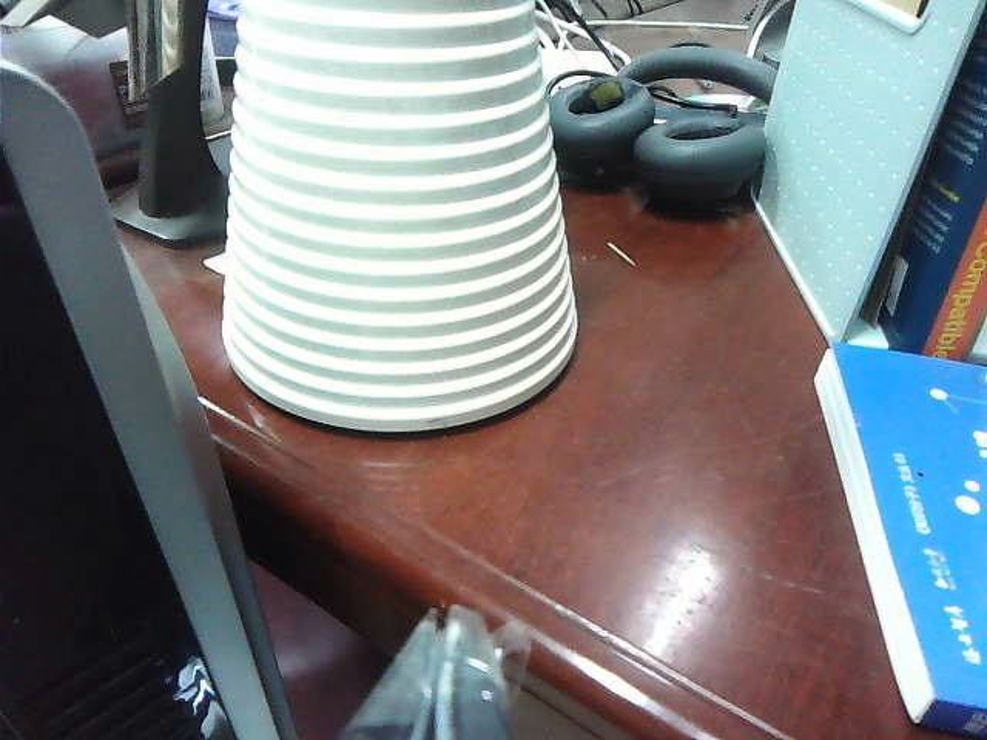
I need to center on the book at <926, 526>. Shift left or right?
Right.
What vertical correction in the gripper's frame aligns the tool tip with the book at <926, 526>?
Down: 8.3 cm.
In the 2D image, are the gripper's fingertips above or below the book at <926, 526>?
Below.
